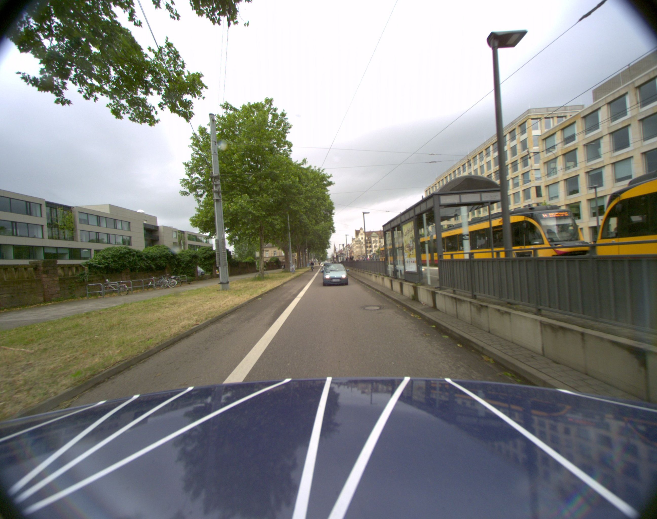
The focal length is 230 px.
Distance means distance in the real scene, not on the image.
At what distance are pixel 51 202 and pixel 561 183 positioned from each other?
8698 centimetres

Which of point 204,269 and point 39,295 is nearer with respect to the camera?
point 39,295

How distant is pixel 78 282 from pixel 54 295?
1.49 meters

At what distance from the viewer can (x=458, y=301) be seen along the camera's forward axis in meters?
5.15

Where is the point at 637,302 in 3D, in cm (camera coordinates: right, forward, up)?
(288, 216, -38)

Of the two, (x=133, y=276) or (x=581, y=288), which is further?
(x=133, y=276)

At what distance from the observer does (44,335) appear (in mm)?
6301

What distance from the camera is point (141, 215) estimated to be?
68993 millimetres

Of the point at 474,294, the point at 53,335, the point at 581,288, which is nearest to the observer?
the point at 581,288

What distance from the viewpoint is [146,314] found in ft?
27.5

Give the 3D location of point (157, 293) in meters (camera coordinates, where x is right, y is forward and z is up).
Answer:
(-11.77, 15.72, -2.15)

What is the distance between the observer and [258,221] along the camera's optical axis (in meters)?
22.4

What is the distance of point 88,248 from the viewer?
158ft

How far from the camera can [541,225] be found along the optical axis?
1190cm

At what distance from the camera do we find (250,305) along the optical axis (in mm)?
9481

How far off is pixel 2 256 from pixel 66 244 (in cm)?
866

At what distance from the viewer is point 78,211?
154 ft

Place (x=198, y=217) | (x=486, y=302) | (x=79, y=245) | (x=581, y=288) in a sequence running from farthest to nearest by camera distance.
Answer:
(x=79, y=245) > (x=198, y=217) > (x=486, y=302) > (x=581, y=288)

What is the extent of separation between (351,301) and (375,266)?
5.52 m

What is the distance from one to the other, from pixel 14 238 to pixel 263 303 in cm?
5502

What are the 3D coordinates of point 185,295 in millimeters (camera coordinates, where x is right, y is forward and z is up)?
(-8473, 13580, -1978)

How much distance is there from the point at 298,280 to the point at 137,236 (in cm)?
6328

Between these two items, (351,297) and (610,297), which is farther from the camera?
(351,297)
